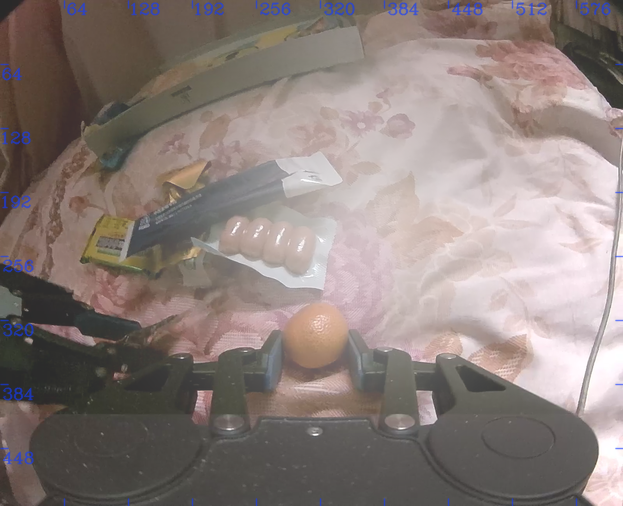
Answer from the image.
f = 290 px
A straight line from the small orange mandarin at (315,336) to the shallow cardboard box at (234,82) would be 24.5 centimeters long.
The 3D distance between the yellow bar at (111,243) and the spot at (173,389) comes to 23.3 centimeters.
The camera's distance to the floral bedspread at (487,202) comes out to 17.4 centimeters.
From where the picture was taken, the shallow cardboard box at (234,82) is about 23.0 centimeters away.
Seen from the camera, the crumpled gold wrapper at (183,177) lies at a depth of 21.5 centimeters.
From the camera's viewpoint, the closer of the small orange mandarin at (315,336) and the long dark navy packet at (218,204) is the small orange mandarin.
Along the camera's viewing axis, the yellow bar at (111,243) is 22.9 centimeters out.
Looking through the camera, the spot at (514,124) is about 18.3 centimeters away.
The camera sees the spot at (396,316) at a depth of 15.7 centimeters.
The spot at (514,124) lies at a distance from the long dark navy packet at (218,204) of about 25.0 centimeters.
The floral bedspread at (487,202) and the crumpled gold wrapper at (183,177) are 23.4 centimeters apart.
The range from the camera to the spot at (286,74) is 22.9 centimeters.
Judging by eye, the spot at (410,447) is 4.5 centimeters from the camera.
